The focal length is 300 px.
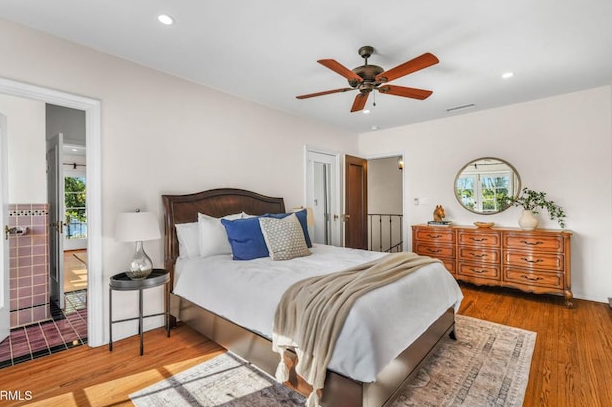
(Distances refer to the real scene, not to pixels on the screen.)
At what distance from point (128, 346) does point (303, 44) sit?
298cm

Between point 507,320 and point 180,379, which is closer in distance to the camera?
point 180,379

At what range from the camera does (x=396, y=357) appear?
173 cm

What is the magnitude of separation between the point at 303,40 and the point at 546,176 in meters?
3.62

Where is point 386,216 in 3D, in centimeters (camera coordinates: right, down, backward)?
(192, 31, -723)

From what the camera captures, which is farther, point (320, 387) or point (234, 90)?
point (234, 90)

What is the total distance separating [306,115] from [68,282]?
4349 millimetres

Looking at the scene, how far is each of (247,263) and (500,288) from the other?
12.0ft

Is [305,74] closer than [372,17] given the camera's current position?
No

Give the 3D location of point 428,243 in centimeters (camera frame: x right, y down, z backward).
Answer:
(183, 59, -452)

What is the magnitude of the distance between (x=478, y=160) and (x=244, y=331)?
160 inches

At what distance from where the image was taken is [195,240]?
300 centimetres

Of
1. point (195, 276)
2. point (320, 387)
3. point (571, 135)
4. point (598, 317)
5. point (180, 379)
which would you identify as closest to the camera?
point (320, 387)

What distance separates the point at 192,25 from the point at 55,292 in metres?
3.57

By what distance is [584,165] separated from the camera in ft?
12.1

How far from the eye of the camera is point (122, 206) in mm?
2805

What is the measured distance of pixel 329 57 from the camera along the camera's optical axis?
277 centimetres

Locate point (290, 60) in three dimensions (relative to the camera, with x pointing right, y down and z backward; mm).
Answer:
(-144, -1344, -2854)

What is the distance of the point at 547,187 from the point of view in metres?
3.94

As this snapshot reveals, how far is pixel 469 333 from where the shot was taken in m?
2.81

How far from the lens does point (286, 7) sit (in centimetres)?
208

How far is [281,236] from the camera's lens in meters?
2.88

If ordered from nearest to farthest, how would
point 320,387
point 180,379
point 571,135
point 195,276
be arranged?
point 320,387, point 180,379, point 195,276, point 571,135
